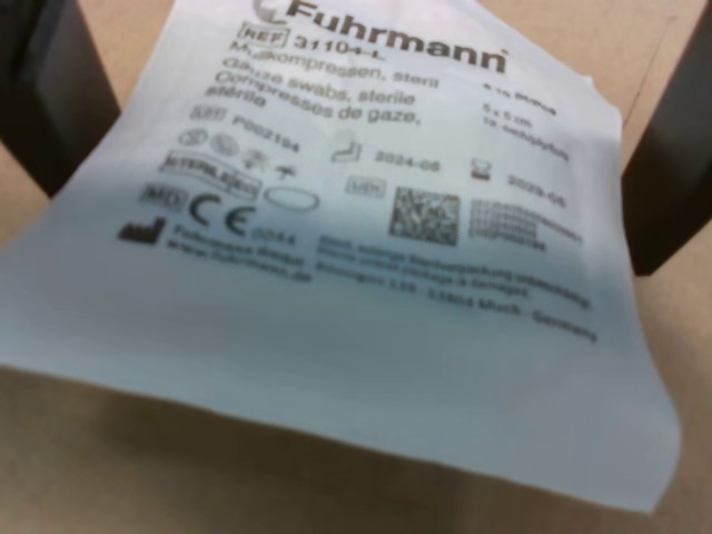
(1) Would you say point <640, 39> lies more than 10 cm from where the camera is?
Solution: yes
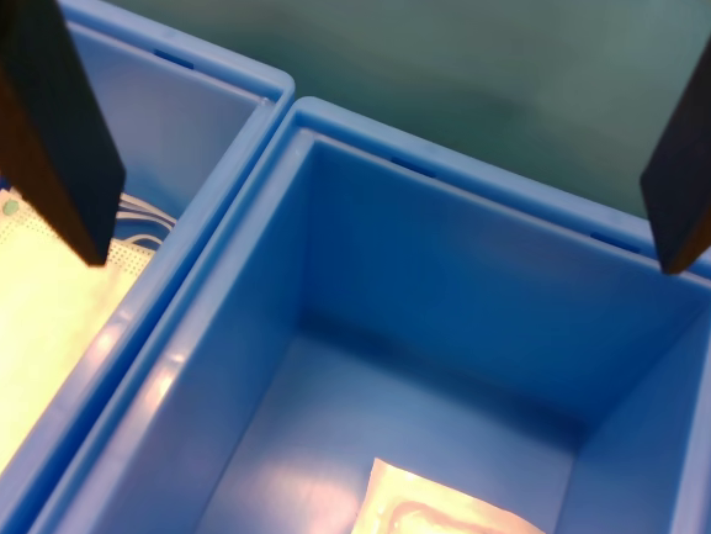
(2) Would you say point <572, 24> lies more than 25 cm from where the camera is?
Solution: yes
